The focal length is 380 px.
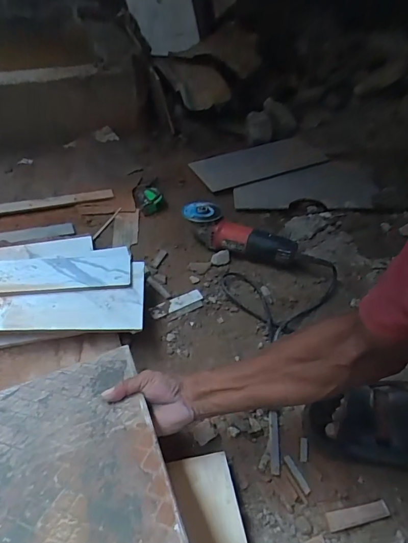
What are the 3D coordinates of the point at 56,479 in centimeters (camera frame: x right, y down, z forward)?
(-15.1, 21.4, 39.1)

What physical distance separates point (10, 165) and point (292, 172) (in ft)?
2.611

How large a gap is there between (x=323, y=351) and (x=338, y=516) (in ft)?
0.802

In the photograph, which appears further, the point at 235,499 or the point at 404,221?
the point at 404,221

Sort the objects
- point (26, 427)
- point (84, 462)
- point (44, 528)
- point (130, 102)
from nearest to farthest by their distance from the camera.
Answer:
point (44, 528) < point (84, 462) < point (26, 427) < point (130, 102)

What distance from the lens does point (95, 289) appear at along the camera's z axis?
26.53 inches

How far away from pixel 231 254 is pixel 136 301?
0.279 meters

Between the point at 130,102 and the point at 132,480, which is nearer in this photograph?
the point at 132,480

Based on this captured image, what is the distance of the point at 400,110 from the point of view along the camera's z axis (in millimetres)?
1327

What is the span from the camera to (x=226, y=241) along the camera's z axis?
84.8 centimetres

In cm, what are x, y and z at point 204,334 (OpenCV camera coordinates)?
(0.1, 11.8, 70.6)

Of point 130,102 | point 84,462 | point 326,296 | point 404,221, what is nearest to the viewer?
point 84,462

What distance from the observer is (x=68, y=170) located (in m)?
1.079

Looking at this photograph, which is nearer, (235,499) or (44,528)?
(44,528)

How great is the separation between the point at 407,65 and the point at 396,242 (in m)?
0.929

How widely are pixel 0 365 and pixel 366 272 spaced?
0.737m

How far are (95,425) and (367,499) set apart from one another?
0.386 metres

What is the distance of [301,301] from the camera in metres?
0.764

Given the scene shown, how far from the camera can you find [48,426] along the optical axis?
46.6 cm

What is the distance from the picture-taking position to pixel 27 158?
105.4cm

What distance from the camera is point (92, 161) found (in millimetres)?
1102

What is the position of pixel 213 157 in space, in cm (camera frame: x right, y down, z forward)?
(2.9, -34.8, 115.5)

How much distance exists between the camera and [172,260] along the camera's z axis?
33.48 inches
